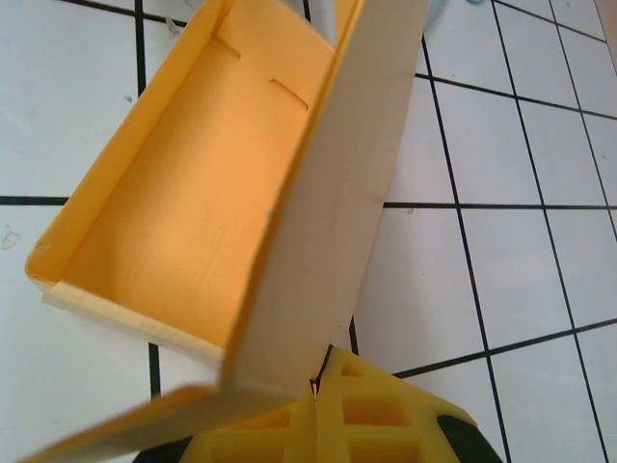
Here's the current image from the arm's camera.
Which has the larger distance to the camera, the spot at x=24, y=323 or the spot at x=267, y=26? Looks like the spot at x=267, y=26.
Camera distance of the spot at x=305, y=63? 18.2 cm, roughly.
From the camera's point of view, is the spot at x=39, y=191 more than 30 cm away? no
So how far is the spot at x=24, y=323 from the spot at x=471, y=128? Just about 30.0 cm.
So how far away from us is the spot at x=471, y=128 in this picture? The camera is 29.1 cm from the spot at x=471, y=128.
